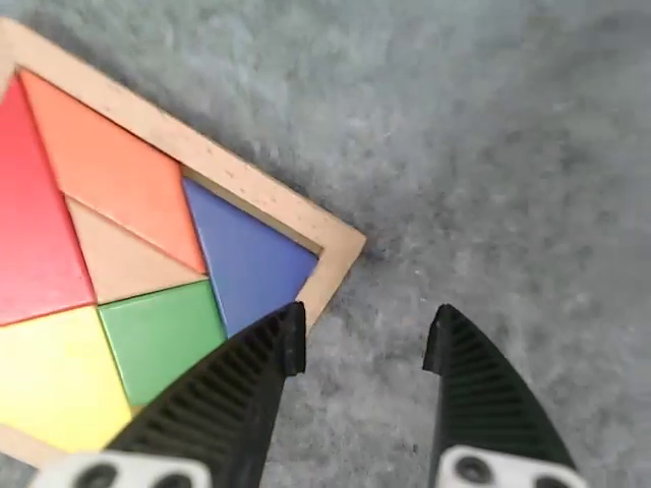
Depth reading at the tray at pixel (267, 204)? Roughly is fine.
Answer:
about 0.14 m
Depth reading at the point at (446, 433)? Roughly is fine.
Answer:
about 0.08 m
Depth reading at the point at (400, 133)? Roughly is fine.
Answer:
about 0.15 m
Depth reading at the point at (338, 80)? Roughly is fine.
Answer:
about 0.14 m
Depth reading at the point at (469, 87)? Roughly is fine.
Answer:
about 0.15 m
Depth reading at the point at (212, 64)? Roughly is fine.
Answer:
about 0.14 m
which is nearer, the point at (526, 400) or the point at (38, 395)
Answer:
the point at (526, 400)
